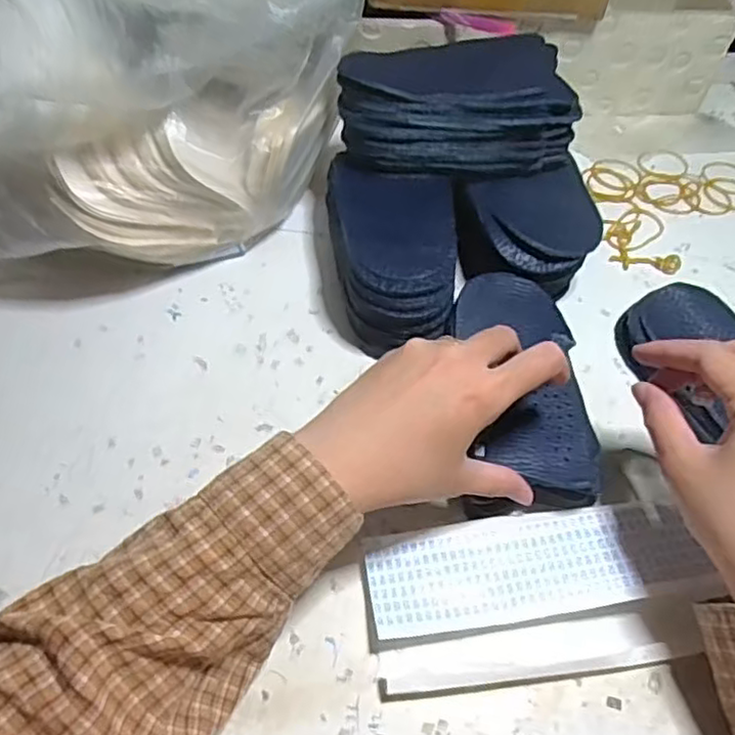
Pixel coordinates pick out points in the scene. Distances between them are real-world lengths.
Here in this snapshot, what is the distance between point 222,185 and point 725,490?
31.8 cm

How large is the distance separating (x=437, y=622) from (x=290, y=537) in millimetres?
103

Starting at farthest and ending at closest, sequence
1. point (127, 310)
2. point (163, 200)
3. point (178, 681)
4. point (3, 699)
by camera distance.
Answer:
1. point (127, 310)
2. point (163, 200)
3. point (178, 681)
4. point (3, 699)

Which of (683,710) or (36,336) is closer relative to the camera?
(683,710)

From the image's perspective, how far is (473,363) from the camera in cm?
31.4

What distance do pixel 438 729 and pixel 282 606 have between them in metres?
0.098

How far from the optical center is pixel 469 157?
1.468 ft

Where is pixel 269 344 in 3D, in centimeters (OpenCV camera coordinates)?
(-6.5, -1.5, 44.7)

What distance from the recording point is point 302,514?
281 millimetres

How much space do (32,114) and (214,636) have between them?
1.045ft

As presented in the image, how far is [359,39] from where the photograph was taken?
0.520m

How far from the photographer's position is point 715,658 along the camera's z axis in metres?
0.301

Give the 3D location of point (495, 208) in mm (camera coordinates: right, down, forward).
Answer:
(86, -106, 451)

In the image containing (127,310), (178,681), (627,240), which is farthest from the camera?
(627,240)

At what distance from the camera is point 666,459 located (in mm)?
308

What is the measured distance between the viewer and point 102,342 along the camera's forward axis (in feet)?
1.459

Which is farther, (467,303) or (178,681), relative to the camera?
(467,303)

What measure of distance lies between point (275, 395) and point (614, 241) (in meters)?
0.282

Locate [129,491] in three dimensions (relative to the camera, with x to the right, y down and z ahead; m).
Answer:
(-0.135, 0.070, 0.383)

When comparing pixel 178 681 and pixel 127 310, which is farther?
pixel 127 310

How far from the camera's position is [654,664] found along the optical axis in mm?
333

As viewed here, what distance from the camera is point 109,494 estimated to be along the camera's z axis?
38.2cm

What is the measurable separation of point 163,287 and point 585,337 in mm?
293
